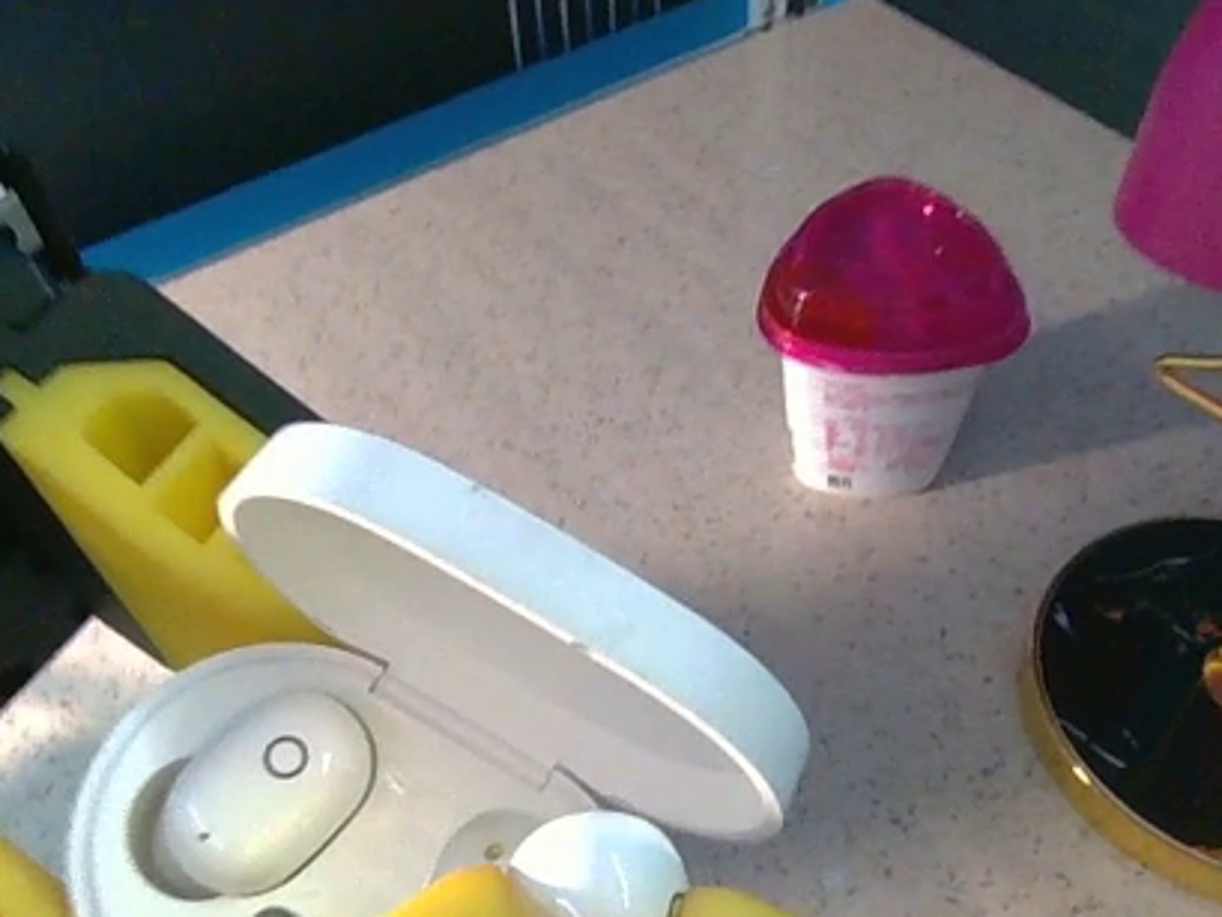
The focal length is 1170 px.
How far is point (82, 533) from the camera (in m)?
0.138
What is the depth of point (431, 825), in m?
0.115
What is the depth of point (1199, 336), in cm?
55.5
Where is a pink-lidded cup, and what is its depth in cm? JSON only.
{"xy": [894, 342], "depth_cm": 42.1}
